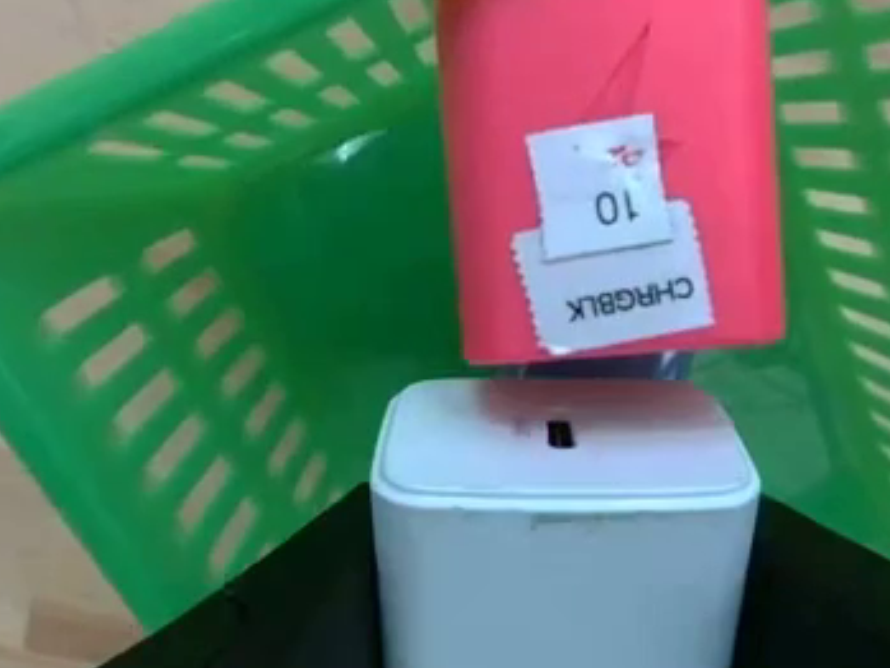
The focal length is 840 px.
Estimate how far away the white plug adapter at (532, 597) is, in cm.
8.7
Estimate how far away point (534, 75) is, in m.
0.076
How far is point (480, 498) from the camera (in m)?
0.079
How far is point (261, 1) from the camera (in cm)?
7.4
